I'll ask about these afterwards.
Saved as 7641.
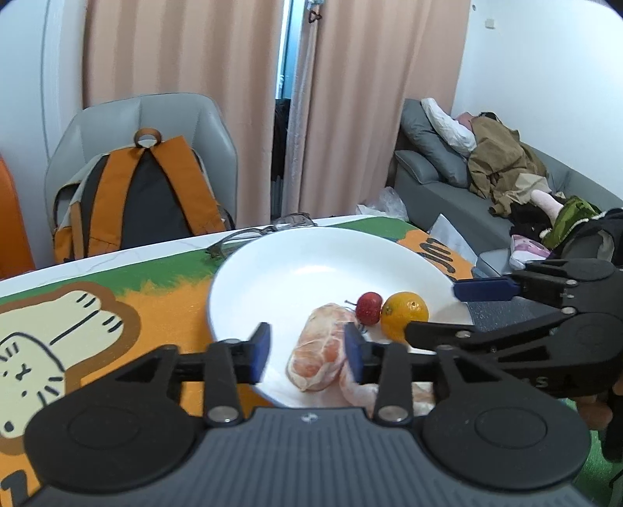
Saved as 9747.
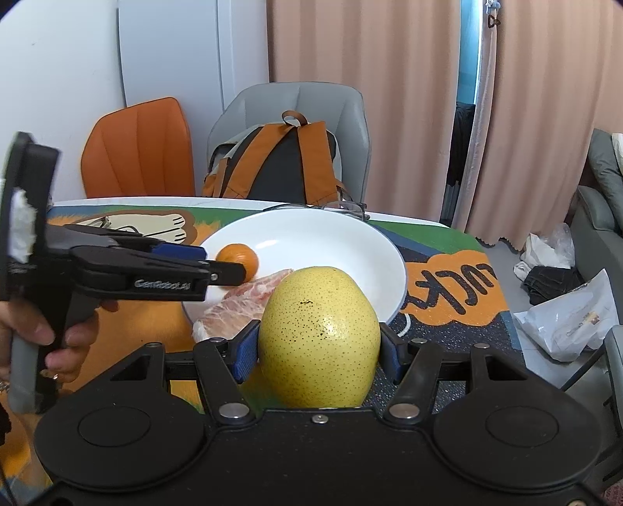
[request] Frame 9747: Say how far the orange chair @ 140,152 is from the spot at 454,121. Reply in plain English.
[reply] roughly 1376 millimeters
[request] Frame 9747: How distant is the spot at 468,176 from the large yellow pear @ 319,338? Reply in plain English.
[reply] Straight line: 1545 millimeters.
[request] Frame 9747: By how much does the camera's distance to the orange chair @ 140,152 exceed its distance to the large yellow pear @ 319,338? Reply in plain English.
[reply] My estimate is 800 millimeters.
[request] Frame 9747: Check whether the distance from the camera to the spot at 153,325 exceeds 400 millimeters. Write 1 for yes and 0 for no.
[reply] 0
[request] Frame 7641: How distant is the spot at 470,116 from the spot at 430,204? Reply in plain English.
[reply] That's roughly 937 millimeters.
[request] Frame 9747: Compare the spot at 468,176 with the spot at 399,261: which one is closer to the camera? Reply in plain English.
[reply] The spot at 399,261, by the look of it.
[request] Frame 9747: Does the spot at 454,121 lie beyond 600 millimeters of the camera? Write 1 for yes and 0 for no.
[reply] 1
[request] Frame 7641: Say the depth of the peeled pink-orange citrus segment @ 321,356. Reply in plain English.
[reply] About 179 millimeters from the camera.
